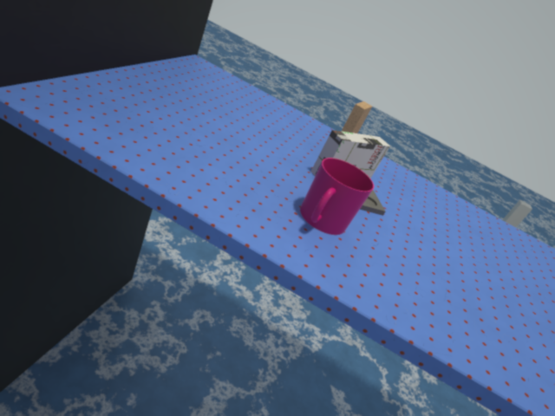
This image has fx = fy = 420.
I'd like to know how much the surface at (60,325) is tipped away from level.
90°.
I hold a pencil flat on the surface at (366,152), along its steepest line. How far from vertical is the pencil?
0°.
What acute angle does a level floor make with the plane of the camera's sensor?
59°.
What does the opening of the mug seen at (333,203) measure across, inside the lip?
8.4 centimeters.
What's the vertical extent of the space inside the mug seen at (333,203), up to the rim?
8.1 centimeters.
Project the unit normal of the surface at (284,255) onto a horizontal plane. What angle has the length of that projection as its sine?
0°.
